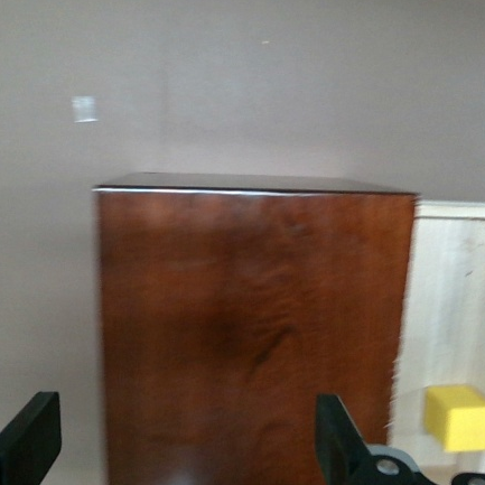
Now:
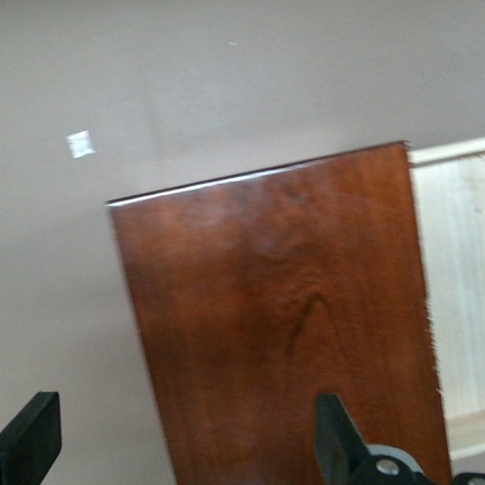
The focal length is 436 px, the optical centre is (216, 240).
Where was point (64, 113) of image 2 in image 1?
[75, 72]
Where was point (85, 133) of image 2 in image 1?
[92, 99]
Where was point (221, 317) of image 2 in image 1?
[187, 329]
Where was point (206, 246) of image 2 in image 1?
[189, 255]
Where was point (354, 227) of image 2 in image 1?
[343, 270]
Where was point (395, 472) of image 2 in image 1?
on the gripper
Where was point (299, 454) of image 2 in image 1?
[234, 478]
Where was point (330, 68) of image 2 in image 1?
[358, 92]
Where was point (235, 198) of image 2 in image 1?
[230, 213]
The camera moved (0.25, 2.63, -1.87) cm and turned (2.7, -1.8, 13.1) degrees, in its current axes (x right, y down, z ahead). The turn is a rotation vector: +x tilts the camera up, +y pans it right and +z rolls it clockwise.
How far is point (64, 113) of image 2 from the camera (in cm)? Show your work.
Match in image 1: (75, 72)
Lens distortion: small
Without the rotation = (75, 72) rotated by (-2.7, 1.8, -13.1) degrees = (61, 130)
Shift in y = 130 - 113 = 17 px
Pixels from centre = 130 - 240 = -110 px
Depth = (focal length * move down - pixels from centre * move ahead) / shift = (436 * 2.63 - (-110) * (-1.87)) / 17 = (1146.68 - 205.7) / 17 = 940.98 / 17 = 55.4 cm
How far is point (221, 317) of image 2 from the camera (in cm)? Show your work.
Match in image 1: (187, 329)
Lens distortion: small
Without the rotation = (187, 329) rotated by (-2.7, 1.8, -13.1) degrees = (224, 353)
Shift in y = 353 - 317 = 36 px
Pixels from centre = 353 - 240 = 113 px
Depth = (focal length * move down - pixels from centre * move ahead) / shift = (436 * 2.63 - 113 * (-1.87)) / 36 = (1146.68 - (-211.31)) / 36 = 1357.99 / 36 = 37.7 cm
